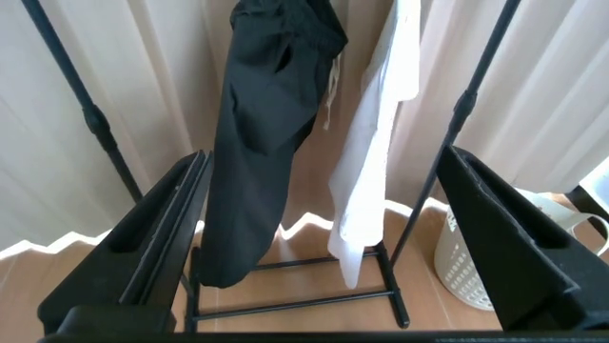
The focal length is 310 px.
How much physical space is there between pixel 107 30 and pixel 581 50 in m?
1.206

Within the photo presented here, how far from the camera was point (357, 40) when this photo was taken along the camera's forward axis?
749 millimetres

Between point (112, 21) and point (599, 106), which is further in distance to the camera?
point (599, 106)

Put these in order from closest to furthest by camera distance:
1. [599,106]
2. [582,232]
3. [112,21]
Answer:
1. [112,21]
2. [599,106]
3. [582,232]

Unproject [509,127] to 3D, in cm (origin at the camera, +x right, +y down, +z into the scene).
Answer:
(68.1, -14.9, 99.3)

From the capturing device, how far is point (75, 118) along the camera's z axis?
33.93 inches

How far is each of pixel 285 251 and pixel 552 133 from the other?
1.061 metres

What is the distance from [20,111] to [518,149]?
1.545m

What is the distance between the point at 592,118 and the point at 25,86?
1642 millimetres

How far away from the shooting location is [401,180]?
1.234 meters

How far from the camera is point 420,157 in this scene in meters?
1.115

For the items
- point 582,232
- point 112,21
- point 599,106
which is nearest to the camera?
point 112,21

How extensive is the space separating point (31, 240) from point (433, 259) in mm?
1670

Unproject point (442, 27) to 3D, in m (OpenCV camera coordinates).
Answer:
(0.342, -0.354, 0.736)

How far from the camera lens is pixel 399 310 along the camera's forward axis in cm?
111.1

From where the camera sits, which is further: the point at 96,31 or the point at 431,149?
the point at 431,149

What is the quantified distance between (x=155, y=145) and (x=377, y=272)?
953 millimetres

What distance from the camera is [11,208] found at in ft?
3.578

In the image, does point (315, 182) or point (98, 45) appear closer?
point (98, 45)

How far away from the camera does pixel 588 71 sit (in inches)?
33.47

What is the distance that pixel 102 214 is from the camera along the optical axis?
1194 mm

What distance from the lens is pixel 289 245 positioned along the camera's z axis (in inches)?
52.27

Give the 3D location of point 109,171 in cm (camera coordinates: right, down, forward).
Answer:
(-65.4, -0.6, 103.4)
